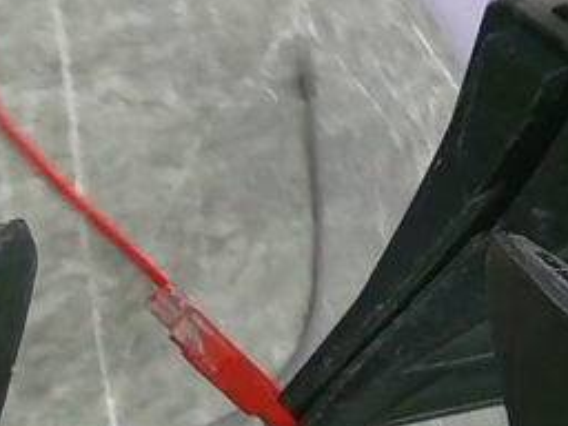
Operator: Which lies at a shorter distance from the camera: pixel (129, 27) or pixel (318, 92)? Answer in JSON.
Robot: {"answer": "pixel (129, 27)"}
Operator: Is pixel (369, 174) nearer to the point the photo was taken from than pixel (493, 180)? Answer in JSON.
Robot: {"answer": false}
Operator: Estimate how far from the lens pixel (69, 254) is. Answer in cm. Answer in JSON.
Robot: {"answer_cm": 43.2}
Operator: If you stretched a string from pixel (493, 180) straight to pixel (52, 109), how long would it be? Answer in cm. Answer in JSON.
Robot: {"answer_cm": 30.5}
